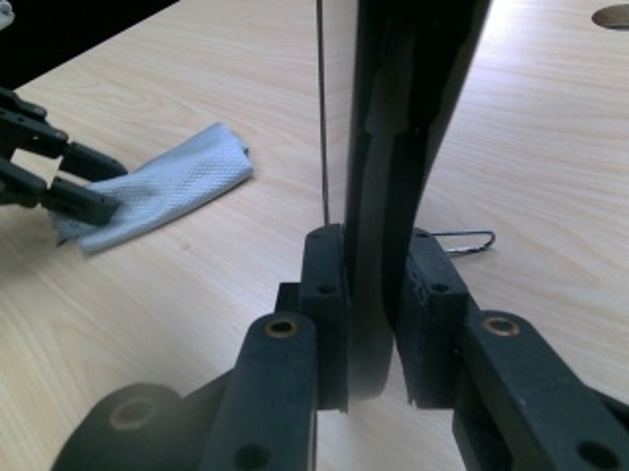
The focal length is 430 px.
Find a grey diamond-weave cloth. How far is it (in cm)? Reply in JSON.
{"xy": [201, 169], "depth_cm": 29.0}
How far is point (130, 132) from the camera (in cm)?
37.2
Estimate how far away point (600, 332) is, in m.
0.180
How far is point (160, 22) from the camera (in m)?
0.558
